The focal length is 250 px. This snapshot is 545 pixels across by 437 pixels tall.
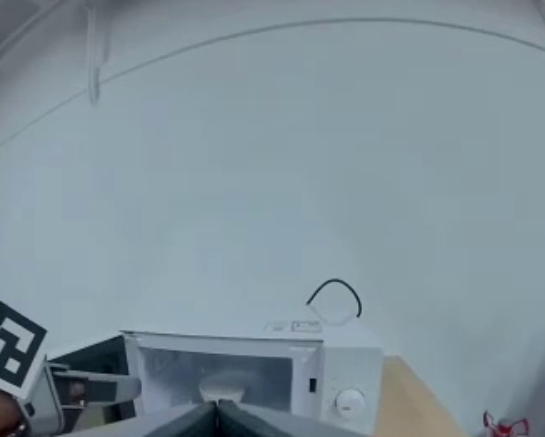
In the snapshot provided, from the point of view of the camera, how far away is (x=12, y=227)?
1.029 m

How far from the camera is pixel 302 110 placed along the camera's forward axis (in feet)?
3.092

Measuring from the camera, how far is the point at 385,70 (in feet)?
3.082

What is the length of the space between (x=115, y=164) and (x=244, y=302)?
82.3cm

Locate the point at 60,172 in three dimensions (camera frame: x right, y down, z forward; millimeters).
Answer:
(-1058, -292, 1029)

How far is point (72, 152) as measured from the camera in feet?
3.401

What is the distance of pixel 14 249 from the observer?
1.007m

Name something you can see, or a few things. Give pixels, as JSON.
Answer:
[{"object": "microwave", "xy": [262, 367]}]

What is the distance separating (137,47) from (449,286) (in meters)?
1.699

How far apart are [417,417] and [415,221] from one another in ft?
2.009

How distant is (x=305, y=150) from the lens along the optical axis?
0.918m

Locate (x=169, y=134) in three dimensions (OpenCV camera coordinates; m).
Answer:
(-0.410, -0.362, 0.984)

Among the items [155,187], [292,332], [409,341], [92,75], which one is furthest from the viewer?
[92,75]

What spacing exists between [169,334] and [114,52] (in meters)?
1.488

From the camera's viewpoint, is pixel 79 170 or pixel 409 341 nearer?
pixel 409 341

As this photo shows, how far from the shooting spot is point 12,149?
1119 millimetres

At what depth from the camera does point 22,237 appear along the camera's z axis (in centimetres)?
100.9

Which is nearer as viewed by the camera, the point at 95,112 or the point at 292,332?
the point at 292,332
